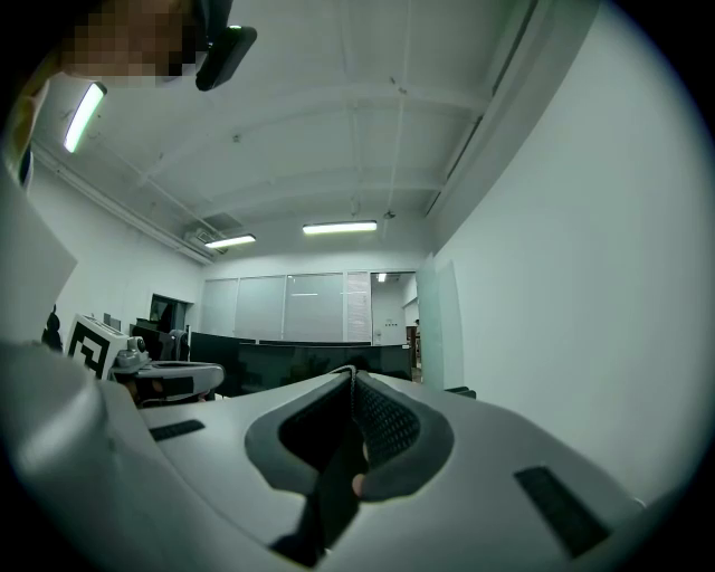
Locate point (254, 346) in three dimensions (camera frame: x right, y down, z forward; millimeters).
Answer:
(-363, 203, 527)

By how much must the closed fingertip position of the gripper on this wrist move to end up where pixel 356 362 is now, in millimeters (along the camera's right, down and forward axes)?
(7, 177, 399)

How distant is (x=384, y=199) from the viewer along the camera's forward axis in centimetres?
281.4

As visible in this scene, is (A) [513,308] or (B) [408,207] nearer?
(A) [513,308]

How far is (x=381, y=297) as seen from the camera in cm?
330.3

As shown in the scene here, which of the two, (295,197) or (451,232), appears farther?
(295,197)

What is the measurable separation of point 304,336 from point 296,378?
255.0 cm

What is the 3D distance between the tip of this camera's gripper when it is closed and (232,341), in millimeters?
1070

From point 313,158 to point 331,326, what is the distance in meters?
2.678

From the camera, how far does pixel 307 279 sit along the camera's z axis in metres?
3.088

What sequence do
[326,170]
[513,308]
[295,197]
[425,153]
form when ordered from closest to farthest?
[513,308], [425,153], [326,170], [295,197]

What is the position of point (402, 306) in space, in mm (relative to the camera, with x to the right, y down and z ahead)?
(909, 345, 3270)

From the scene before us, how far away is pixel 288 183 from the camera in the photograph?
7.684ft

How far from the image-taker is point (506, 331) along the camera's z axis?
1169 millimetres

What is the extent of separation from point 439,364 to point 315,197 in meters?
3.367

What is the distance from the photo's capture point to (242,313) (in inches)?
118.03

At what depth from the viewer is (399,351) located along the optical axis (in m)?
0.517

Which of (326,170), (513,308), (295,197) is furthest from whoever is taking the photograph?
(295,197)

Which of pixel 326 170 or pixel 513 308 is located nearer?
pixel 513 308

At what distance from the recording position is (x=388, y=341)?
10.531 ft

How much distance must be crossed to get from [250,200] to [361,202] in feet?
6.305

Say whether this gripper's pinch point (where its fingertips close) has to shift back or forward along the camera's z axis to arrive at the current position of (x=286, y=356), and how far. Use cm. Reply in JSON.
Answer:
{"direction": "forward", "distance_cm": 40.9}

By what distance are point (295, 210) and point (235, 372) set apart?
3081 millimetres

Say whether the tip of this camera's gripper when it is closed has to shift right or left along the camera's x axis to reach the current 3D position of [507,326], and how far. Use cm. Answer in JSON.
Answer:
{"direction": "right", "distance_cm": 131.5}

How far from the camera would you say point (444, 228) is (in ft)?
8.626

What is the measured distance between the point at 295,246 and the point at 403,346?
3209mm

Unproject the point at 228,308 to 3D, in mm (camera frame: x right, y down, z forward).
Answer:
(-2686, 409, 3029)
